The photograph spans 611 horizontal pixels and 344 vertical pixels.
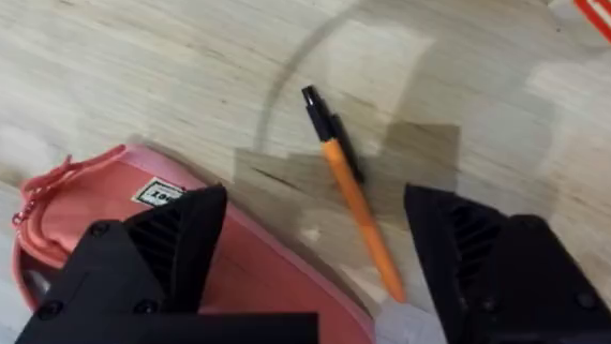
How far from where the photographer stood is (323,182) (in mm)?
244

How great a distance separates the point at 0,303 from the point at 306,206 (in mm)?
294

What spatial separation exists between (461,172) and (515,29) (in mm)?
79

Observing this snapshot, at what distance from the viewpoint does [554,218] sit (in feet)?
0.712

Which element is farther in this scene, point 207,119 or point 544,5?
point 207,119

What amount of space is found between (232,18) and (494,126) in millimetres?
161

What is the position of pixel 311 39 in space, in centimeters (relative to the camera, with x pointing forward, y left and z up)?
(22.2, -0.3, 7.5)

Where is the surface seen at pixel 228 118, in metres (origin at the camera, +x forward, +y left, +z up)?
(0.247, 0.048, 0.034)

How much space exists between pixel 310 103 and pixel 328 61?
2.6cm

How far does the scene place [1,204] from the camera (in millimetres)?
312

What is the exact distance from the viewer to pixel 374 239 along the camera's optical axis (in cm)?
23.7

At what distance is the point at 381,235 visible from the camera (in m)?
0.243

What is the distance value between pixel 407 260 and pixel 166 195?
5.96 inches

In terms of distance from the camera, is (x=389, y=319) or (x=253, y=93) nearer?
(x=253, y=93)

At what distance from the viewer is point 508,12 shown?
19.5 centimetres

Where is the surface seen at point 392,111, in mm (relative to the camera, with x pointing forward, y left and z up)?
(222, -50, 34)

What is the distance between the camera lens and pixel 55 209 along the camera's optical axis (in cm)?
20.0

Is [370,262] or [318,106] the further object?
[370,262]

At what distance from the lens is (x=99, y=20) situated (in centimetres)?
24.9

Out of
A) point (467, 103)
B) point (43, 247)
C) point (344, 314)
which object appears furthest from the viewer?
point (344, 314)

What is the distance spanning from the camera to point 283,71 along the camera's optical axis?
230 millimetres

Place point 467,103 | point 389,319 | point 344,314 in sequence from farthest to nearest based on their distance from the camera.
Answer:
point 389,319, point 344,314, point 467,103

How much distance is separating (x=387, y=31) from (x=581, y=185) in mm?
134
